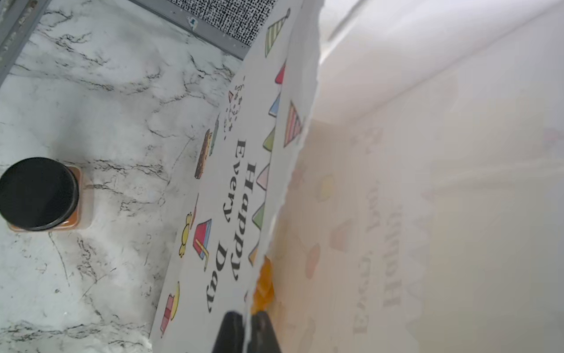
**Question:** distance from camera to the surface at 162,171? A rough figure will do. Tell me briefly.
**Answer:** 30 centimetres or so.

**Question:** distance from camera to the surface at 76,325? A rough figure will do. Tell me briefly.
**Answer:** 25 centimetres or so.

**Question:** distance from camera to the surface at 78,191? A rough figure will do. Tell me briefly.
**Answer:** 18 centimetres or so.

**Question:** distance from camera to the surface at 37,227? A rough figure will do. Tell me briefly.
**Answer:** 16 centimetres or so.

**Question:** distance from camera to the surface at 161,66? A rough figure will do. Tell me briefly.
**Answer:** 31 centimetres or so.

